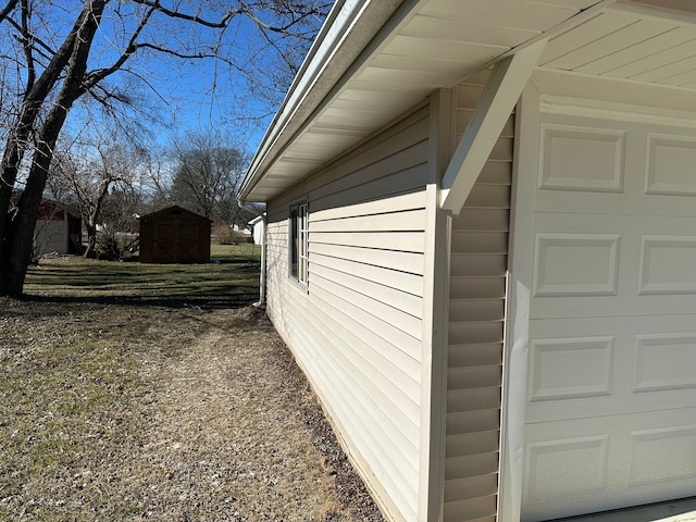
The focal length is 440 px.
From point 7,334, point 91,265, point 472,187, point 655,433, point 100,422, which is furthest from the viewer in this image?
point 91,265

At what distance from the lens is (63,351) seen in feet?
20.0

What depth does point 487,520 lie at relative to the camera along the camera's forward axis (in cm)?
212

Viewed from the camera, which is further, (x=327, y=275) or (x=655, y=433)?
(x=327, y=275)

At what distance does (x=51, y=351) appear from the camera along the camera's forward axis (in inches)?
239

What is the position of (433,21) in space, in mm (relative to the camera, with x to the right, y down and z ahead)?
(252, -707, 1305)

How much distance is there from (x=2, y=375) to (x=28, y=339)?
1.78 meters

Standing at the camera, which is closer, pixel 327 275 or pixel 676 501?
pixel 676 501

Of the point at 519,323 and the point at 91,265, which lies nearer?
the point at 519,323

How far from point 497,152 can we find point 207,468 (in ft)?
9.22

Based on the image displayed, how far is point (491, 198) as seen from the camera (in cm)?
205

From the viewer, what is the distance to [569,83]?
2092mm

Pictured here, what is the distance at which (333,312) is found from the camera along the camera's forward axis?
4.01 metres

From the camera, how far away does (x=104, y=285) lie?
13133mm

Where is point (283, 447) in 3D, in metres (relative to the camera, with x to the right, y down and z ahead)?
(-0.51, 1.46, 3.46)

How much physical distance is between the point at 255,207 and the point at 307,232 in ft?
120

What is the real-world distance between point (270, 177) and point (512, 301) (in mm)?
4044

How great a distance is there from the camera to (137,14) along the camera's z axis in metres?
8.97

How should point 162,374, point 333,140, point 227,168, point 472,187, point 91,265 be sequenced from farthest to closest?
point 227,168 → point 91,265 → point 162,374 → point 333,140 → point 472,187

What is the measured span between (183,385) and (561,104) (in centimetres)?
454

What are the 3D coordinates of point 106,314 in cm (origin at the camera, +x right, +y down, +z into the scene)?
(-475, 106, 870)

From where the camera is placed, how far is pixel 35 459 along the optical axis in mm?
3213

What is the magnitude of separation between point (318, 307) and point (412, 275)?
2485 millimetres
